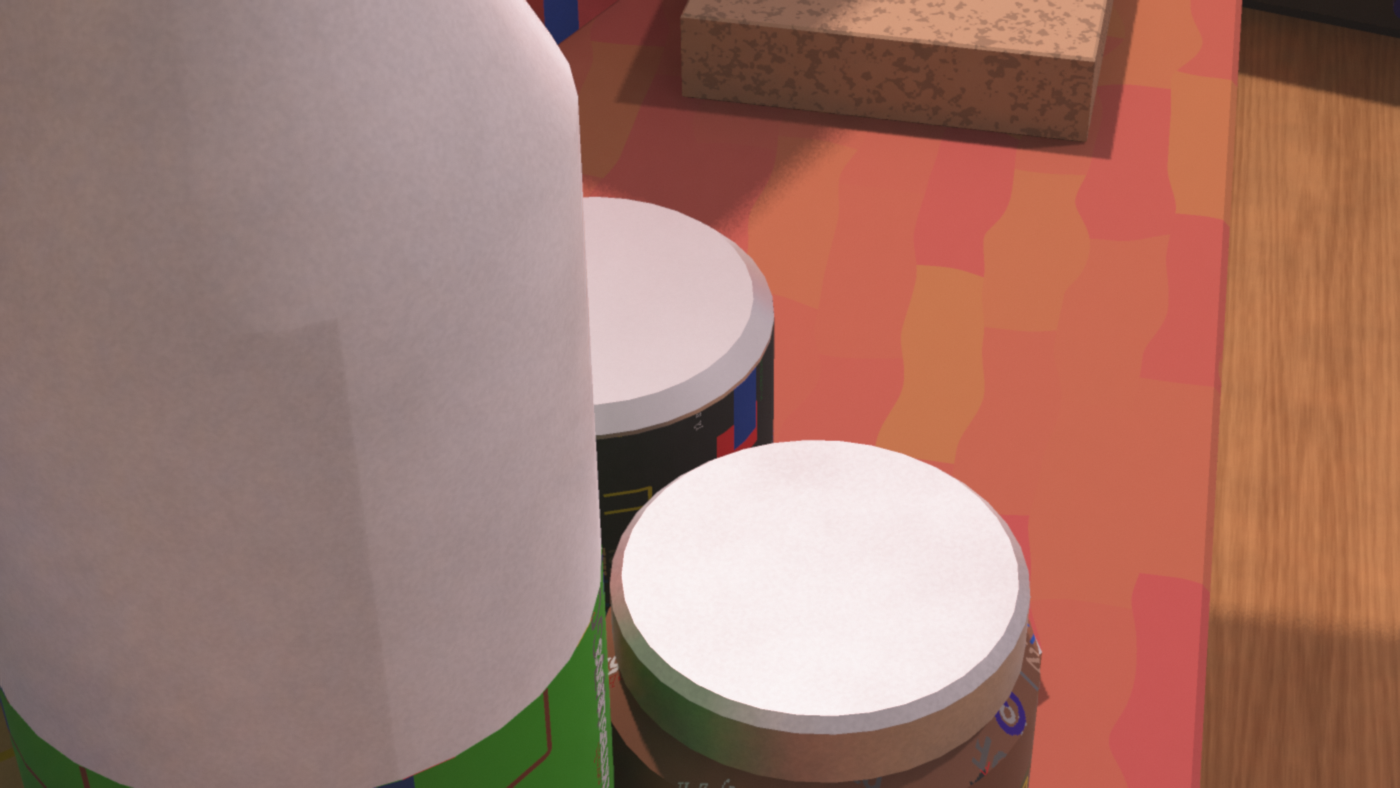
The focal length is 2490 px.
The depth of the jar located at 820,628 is 39.5 cm.
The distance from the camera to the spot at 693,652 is 39.1 cm.
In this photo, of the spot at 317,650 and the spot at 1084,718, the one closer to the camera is the spot at 317,650.
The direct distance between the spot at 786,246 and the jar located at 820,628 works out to 29.4 cm.
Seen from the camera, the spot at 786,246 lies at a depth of 67.8 cm.
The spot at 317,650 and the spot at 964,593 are 12.9 cm apart.
